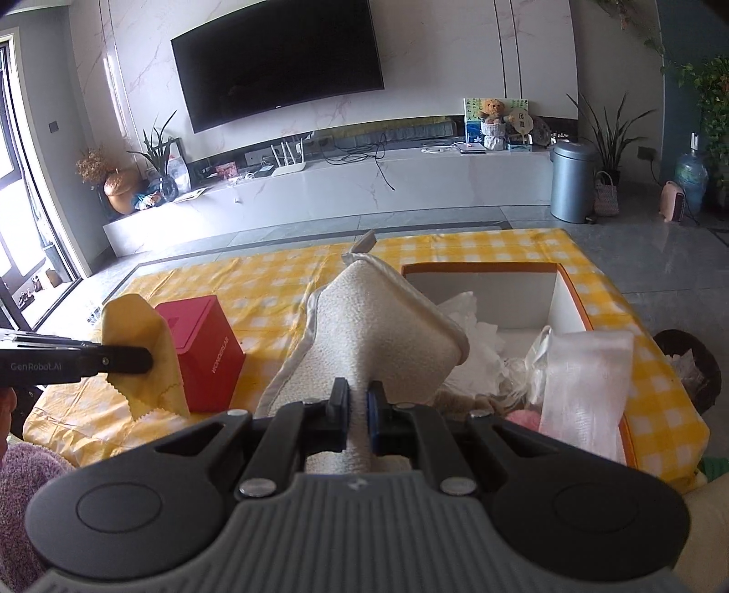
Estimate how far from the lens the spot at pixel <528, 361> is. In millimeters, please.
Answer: 321 mm.
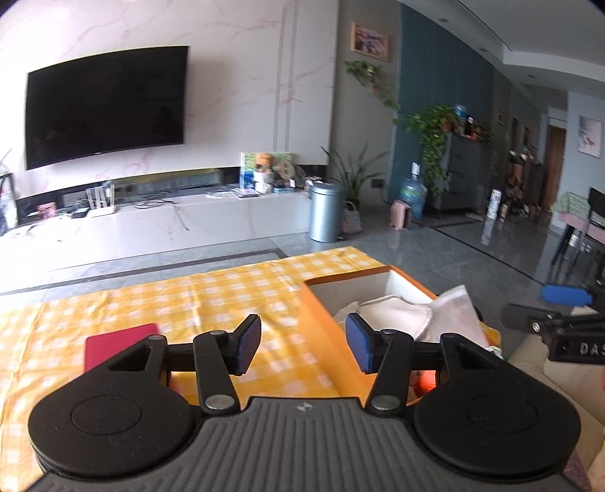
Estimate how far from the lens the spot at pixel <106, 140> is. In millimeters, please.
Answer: 1347 mm.
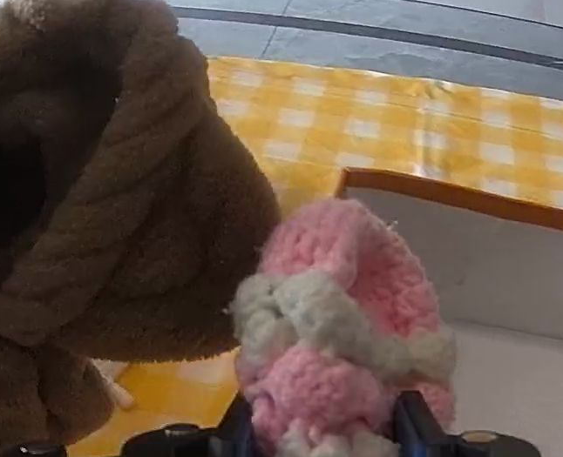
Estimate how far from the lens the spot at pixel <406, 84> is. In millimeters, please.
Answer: 624 mm.
